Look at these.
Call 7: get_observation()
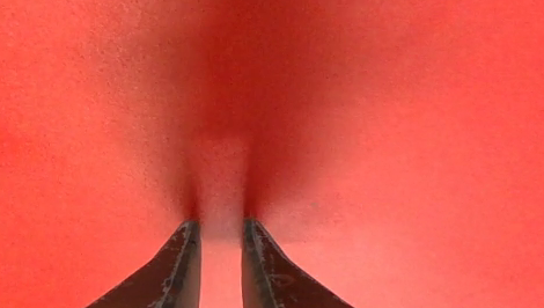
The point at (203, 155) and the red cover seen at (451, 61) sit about 8 cm from each other.
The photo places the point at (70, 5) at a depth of 13 cm.
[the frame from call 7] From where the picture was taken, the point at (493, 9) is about 13 cm away.
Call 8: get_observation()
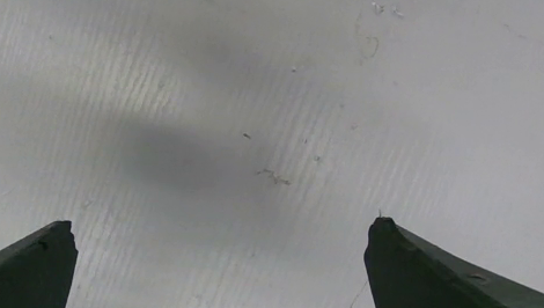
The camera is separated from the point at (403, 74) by 25 cm.
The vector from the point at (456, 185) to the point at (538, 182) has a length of 4 cm.
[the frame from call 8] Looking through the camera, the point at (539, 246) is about 27 cm away.
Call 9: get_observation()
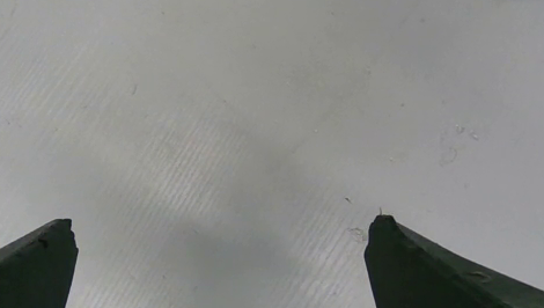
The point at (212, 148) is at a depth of 32 cm.
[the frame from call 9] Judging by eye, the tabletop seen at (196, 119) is 32 cm from the camera.
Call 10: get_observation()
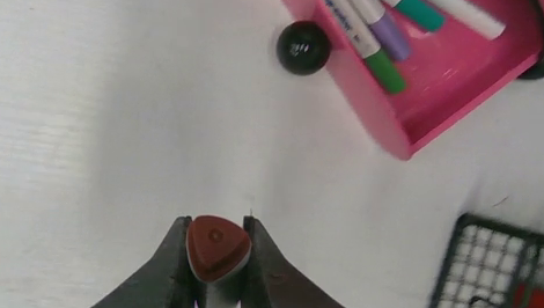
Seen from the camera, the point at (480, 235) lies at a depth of 36 cm.
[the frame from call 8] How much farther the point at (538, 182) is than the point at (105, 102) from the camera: 4 cm.
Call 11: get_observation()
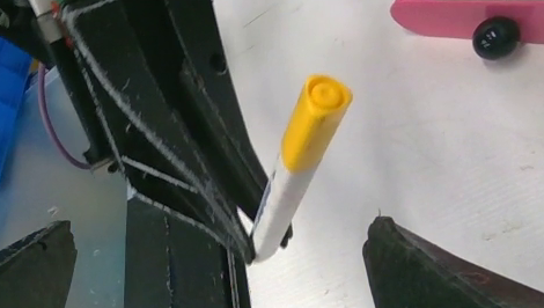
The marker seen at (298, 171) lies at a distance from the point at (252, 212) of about 7 cm.
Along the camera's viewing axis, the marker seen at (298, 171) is 15 cm out.
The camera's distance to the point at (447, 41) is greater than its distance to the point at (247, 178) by 21 cm.
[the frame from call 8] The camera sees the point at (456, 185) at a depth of 26 cm.
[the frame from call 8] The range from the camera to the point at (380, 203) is 26 cm.
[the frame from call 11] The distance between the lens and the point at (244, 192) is 22 cm.
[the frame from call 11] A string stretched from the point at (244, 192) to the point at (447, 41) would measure 28 cm.
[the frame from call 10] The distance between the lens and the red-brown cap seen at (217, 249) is 11 cm.
